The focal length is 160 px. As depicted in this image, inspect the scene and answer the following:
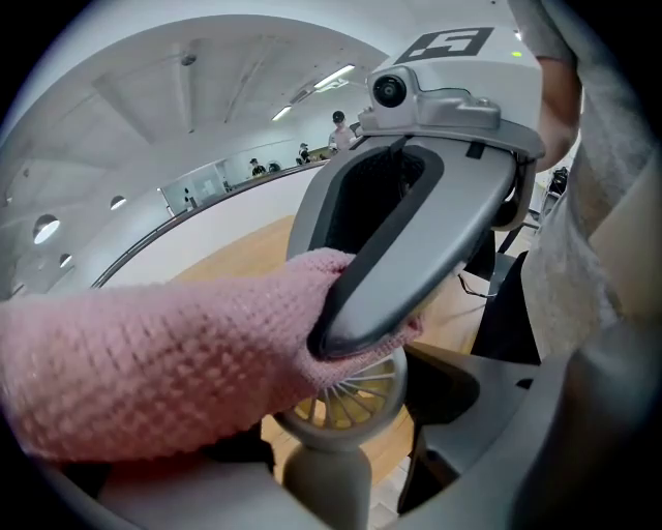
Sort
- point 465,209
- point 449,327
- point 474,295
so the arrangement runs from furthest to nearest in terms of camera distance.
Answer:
point 474,295 → point 449,327 → point 465,209

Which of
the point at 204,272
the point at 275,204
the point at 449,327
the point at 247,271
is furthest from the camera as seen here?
the point at 275,204

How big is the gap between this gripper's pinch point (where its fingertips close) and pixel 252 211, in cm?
91.7

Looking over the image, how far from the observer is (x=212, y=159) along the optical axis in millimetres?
3735

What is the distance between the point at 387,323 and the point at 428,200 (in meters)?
0.048

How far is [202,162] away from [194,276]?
5.717 m

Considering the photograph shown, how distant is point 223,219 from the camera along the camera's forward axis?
72.8cm

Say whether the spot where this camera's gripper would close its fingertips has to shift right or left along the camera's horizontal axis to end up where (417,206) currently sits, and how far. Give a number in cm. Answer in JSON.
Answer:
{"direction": "right", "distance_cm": 2.5}

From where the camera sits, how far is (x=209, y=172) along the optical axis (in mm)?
3890

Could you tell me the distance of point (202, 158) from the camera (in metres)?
3.515

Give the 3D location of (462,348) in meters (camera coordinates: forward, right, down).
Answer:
(0.210, 0.236, 0.144)

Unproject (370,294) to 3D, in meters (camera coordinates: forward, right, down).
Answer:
(0.046, 0.012, 0.008)

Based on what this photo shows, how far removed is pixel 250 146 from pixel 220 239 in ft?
18.838

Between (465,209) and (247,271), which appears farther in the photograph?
(247,271)

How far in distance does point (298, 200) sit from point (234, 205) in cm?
40.0

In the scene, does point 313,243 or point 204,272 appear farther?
point 204,272

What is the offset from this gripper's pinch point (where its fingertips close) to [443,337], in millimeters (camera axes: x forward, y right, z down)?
(127, 200, 76)

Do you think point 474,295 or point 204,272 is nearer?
point 474,295

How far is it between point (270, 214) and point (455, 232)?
3.241 feet

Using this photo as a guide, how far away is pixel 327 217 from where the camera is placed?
0.075m

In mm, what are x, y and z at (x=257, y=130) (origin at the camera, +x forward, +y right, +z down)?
(4057, -2529, -4722)

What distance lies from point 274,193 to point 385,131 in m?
0.915

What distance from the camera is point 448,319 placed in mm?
261

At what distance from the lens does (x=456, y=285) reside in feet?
1.040

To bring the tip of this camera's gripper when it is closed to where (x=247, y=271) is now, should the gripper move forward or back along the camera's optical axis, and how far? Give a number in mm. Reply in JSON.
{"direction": "forward", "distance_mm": 416}

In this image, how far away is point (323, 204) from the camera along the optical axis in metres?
0.083

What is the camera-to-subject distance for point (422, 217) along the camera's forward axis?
1.93 inches
